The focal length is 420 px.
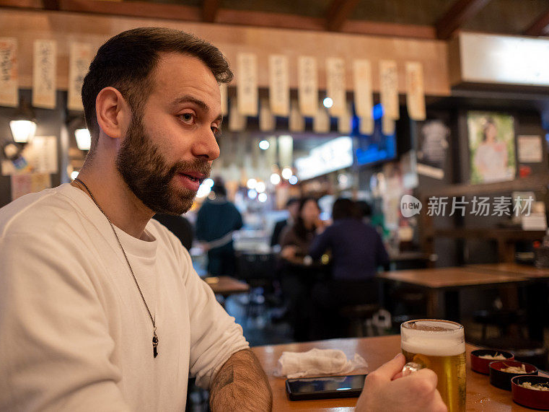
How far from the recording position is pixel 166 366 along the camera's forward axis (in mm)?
1035

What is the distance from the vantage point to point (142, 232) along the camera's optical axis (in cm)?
117

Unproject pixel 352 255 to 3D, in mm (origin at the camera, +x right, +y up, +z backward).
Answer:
(734, -462, -3965)

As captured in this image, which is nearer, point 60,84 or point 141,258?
point 141,258

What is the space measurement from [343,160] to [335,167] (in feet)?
1.21

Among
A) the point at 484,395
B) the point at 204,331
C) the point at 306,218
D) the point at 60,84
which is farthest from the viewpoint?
the point at 306,218

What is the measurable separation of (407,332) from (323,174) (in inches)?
333

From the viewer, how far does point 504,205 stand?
1.13 metres

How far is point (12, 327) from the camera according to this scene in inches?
26.4

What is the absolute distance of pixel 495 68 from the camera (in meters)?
4.36

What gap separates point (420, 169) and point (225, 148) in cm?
433

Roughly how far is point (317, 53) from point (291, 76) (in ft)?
1.27

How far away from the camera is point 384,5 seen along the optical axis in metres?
4.65

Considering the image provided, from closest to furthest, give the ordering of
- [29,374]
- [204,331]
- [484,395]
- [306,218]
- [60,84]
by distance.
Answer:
[29,374], [484,395], [204,331], [60,84], [306,218]

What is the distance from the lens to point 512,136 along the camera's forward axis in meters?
5.39

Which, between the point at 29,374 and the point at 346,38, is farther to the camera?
the point at 346,38

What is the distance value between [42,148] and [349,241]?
9.93ft

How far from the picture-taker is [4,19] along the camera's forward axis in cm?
366

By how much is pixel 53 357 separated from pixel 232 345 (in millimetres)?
680

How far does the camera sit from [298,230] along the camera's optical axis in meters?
5.14

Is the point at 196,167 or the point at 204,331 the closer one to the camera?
the point at 196,167

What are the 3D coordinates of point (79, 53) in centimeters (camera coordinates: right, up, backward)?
(-169, 132, -364)

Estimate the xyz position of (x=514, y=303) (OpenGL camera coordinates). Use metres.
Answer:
(2.06, -0.84, -3.62)
